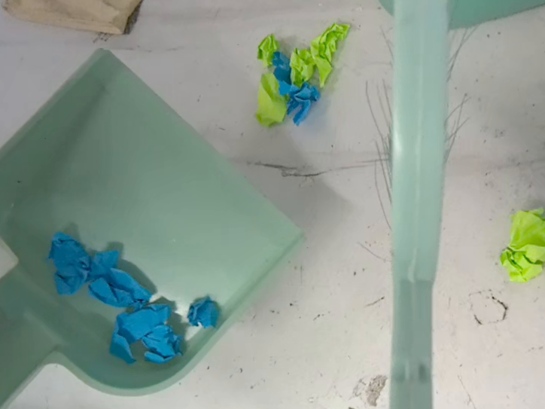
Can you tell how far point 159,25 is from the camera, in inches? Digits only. 18.2
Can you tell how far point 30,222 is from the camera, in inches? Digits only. 13.0
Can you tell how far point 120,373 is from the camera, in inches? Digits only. 11.7
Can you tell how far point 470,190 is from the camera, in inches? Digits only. 12.3
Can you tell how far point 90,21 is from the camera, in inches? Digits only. 19.1
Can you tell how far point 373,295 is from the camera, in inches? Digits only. 12.7
